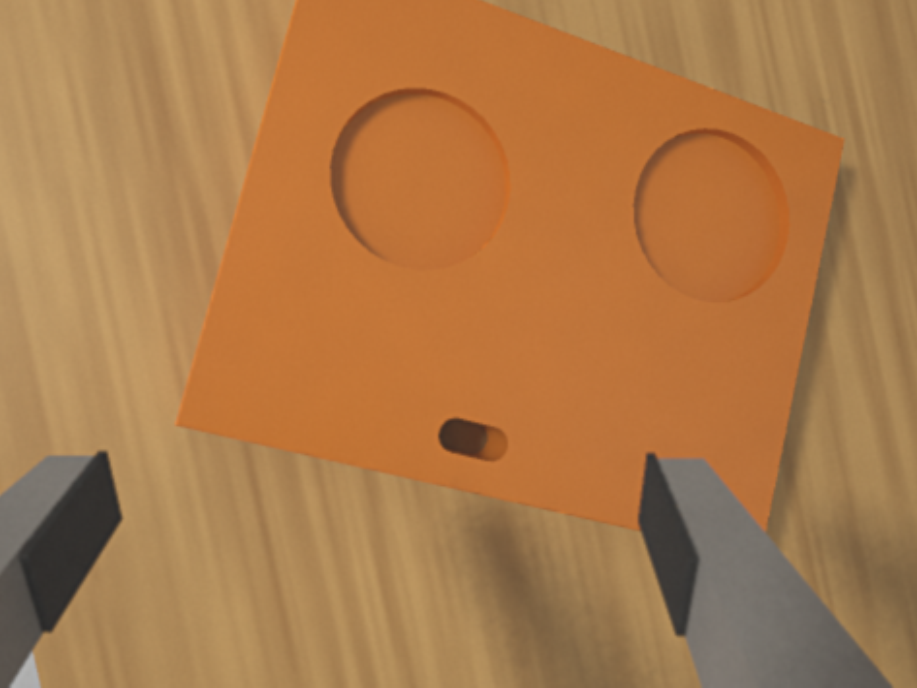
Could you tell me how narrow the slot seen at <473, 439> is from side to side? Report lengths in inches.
0.3
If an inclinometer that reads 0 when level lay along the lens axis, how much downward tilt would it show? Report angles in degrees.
76
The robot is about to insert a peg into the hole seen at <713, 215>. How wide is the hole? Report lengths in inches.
1.7
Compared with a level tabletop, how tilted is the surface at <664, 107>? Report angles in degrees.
0
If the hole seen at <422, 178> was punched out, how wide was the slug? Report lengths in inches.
1.6
